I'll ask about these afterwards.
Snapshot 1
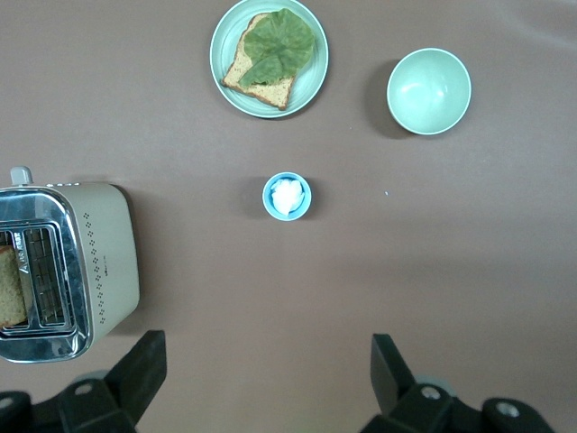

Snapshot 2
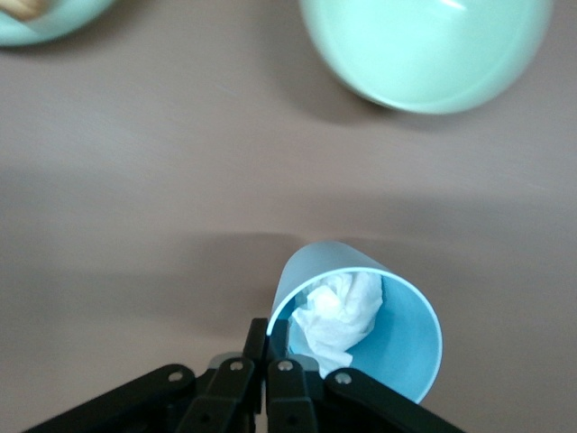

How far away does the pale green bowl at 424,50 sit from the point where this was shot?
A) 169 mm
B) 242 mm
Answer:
B) 242 mm
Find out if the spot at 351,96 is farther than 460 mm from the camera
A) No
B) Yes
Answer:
A) No
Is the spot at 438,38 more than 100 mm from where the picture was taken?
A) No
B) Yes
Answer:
B) Yes
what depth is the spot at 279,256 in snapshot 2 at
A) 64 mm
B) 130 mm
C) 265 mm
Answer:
C) 265 mm
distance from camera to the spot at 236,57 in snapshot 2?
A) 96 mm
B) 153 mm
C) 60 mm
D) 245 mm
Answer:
D) 245 mm
